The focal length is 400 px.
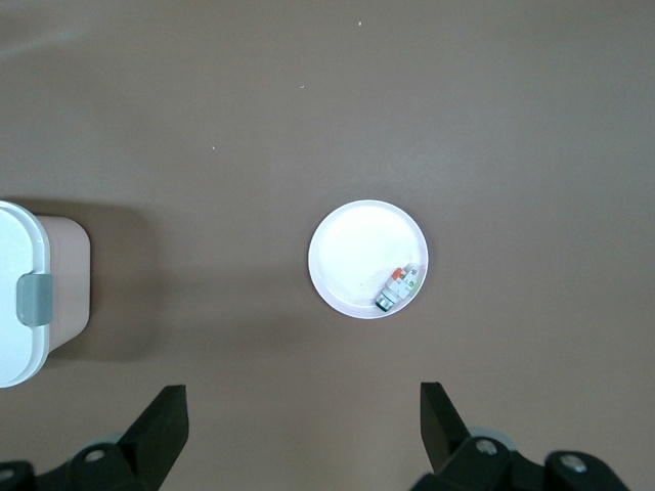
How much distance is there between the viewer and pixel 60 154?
62.7 cm

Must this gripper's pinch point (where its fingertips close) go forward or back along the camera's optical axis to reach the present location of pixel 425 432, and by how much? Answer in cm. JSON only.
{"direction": "back", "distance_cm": 2.4}

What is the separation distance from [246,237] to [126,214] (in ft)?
0.647

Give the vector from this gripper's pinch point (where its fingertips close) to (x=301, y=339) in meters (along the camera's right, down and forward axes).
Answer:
(-0.035, 0.090, 0.479)

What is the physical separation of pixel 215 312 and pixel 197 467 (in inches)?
10.77

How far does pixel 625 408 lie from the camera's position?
63.9cm

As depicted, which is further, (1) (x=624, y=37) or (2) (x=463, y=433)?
(1) (x=624, y=37)

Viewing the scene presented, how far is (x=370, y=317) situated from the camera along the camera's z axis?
24.37 inches

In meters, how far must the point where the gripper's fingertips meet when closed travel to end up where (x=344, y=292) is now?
0.468

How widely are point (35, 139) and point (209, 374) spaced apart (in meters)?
0.470

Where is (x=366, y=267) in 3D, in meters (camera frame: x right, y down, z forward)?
(0.058, 0.032, 0.628)

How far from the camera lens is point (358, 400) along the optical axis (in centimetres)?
64.9

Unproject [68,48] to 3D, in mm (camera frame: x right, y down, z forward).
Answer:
(-409, -310, 613)

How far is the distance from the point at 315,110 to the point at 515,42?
0.319 metres

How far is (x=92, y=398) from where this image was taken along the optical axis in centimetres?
66.3

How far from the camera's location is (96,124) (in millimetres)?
621

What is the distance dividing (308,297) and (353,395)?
0.588 ft

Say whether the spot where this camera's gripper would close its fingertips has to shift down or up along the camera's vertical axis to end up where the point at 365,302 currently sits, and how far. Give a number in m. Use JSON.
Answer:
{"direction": "down", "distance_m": 0.028}

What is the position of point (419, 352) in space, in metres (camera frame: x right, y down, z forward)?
(0.144, 0.170, 0.640)

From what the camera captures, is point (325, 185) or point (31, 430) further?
point (31, 430)

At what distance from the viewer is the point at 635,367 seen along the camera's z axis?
0.633 m

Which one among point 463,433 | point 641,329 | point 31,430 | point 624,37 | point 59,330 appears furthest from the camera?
point 31,430

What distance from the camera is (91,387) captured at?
2.168 ft

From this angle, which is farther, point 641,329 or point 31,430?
point 31,430

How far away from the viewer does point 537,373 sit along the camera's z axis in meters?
0.638

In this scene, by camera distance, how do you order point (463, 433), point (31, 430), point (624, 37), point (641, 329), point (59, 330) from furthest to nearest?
1. point (31, 430)
2. point (641, 329)
3. point (624, 37)
4. point (59, 330)
5. point (463, 433)

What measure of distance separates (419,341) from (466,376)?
0.098m
